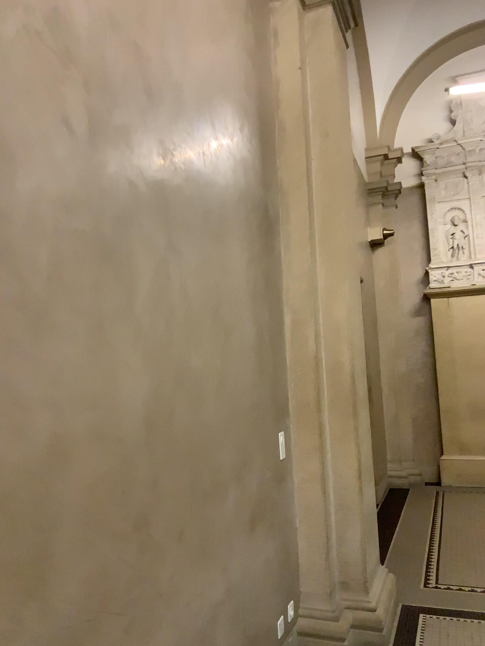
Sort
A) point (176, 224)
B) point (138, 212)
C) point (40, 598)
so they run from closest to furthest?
point (40, 598) → point (138, 212) → point (176, 224)

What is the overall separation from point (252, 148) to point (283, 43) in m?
0.89

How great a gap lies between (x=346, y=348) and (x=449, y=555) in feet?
7.49

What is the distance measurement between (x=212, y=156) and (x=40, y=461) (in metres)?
1.58

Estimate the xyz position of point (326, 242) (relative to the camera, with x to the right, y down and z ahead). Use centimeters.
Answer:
(51, -49, 334)

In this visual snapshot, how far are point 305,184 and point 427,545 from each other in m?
3.28

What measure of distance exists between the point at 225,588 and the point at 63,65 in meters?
1.93

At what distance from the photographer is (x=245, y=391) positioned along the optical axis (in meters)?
2.54

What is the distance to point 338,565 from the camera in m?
3.19

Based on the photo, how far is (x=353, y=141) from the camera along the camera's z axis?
3.56 metres

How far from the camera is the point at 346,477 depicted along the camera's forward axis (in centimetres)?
334

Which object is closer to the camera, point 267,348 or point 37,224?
point 37,224

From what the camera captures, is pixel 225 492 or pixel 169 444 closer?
pixel 169 444

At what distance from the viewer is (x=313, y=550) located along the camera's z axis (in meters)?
3.09

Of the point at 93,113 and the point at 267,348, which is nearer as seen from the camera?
the point at 93,113

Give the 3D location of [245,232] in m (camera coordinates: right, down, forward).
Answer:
(0.01, -0.45, 2.71)

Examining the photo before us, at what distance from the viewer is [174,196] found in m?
2.00

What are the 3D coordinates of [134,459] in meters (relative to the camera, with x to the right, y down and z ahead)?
(-0.33, 0.41, 1.61)

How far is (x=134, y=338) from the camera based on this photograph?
166 cm

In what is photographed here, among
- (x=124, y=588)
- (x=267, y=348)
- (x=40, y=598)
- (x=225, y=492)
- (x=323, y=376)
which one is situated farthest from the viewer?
(x=323, y=376)

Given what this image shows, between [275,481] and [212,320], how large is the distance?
1165 millimetres

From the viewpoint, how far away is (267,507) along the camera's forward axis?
275 cm

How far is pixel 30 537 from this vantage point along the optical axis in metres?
1.19
